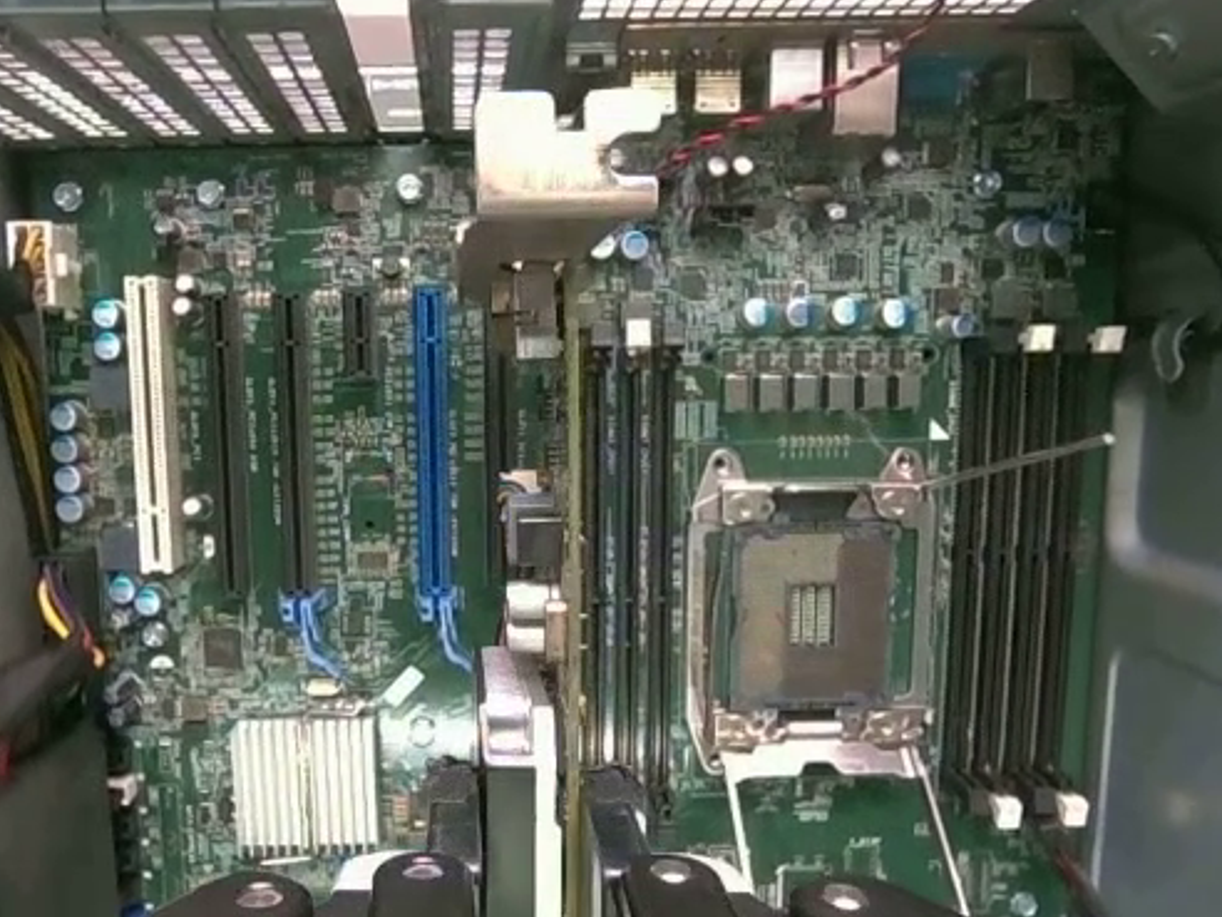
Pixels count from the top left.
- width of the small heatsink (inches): 2
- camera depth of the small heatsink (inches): 12
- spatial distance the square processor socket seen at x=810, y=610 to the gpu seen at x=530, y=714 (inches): 7
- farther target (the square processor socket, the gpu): square processor socket
